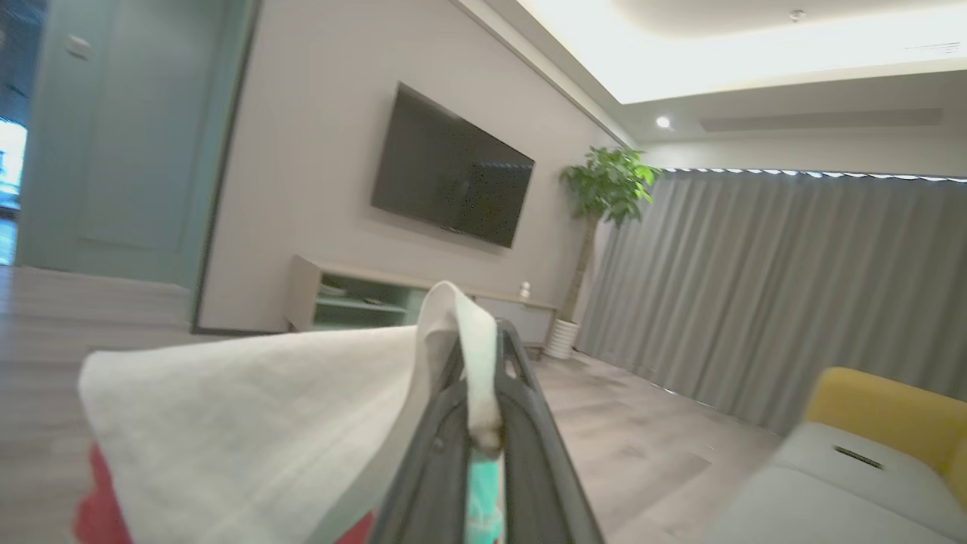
Compared to 0.5 m, is the television wider? Answer yes or no.
=> Yes.
Which has the larger depth value, the plant or the television?
=> The plant.
